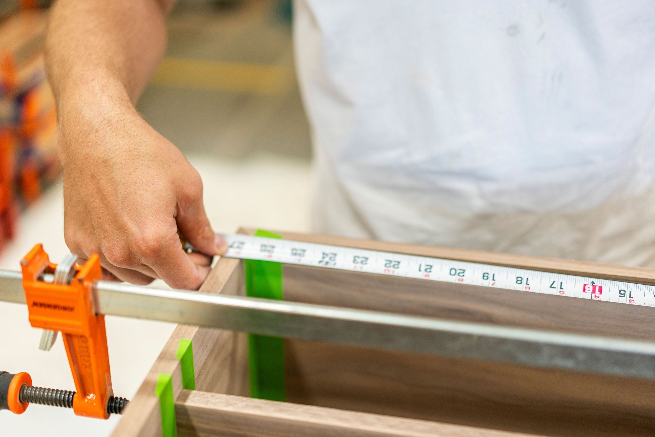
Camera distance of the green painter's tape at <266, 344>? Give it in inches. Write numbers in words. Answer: Twenty-seven inches
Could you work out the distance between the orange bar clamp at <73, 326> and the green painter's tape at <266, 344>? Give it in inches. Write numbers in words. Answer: Nine inches
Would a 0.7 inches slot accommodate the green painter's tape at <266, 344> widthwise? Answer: No
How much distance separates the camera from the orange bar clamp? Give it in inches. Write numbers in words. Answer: Twenty inches
